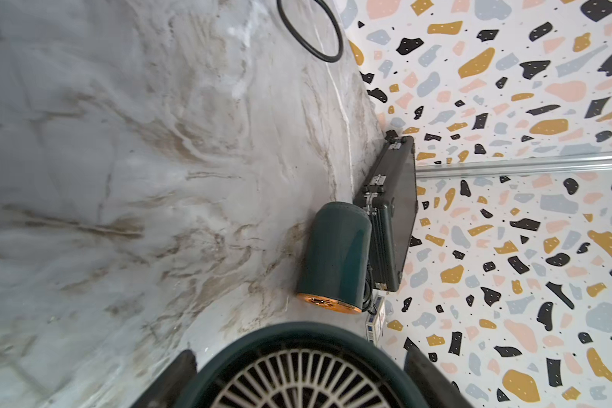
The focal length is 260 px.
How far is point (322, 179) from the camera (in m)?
0.360
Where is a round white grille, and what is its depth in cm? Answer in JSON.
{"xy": [299, 393], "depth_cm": 7.0}
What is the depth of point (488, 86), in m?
0.492
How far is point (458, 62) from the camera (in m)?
0.461
